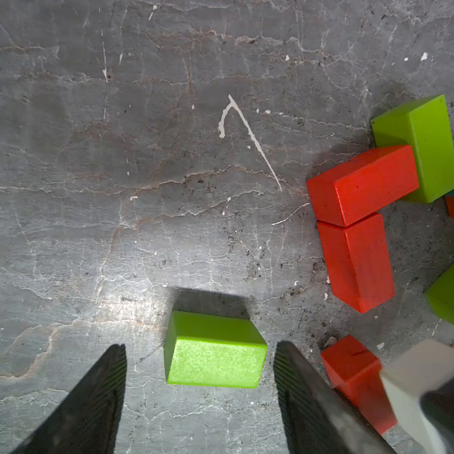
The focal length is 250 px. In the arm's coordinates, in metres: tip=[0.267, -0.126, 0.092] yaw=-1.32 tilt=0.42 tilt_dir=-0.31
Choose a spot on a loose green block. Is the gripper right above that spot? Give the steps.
Loose green block: at (215, 355)
Spot straight below the gripper: (173, 284)
Offset right in the picture ≈ 0.020 m
Offset up in the picture ≈ -0.034 m
Picture right, in the arm's axes = (cos(yaw), sin(yaw)) = (cos(-1.32), sin(-1.32)) = (0.248, -0.969)
Picture up, in the arm's axes = (-sin(yaw), cos(yaw)) = (0.969, 0.248)
Move = offset right × picture right + offset up × picture up = 0.020 × (0.248, -0.969) + (-0.034) × (0.969, 0.248) = (-0.028, -0.028) m
Target = tip + move = (0.267, -0.126) + (-0.028, -0.028) = (0.239, -0.154) m
Distance to move = √((-0.028)² + (-0.028)²) = 0.040 m
Lined up (within 0.02 m)? 0.040 ≥ 0.02, so no
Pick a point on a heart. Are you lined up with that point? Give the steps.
Heart: at (361, 188)
Spot straight below the gripper: (173, 284)
Offset right in the picture ≈ 0.113 m
Offset up in the picture ≈ 0.060 m
Picture right, in the arm's axes = (cos(yaw), sin(yaw)) = (cos(-1.32), sin(-1.32)) = (0.248, -0.969)
Picture up, in the arm's axes = (-sin(yaw), cos(yaw)) = (0.969, 0.248)
Move = offset right × picture right + offset up × picture up = 0.113 × (0.248, -0.969) + 0.060 × (0.969, 0.248) = (0.086, -0.095) m
Target = tip + move = (0.267, -0.126) + (0.086, -0.095) = (0.353, -0.221) m
Distance to move = √(0.086² + (-0.095)²) = 0.128 m
Lined up (within 0.02 m)? 0.128 ≥ 0.02, so no
